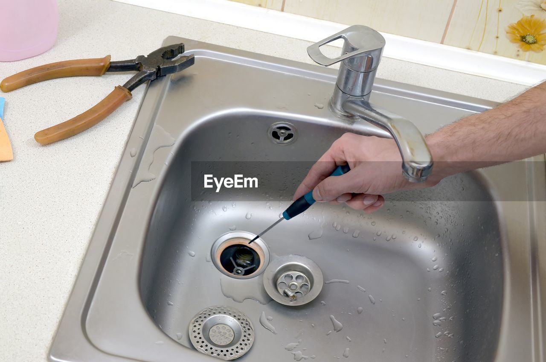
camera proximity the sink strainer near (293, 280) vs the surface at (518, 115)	surface at (518, 115)
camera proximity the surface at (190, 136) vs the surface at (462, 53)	surface at (190, 136)
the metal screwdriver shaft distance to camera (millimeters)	897
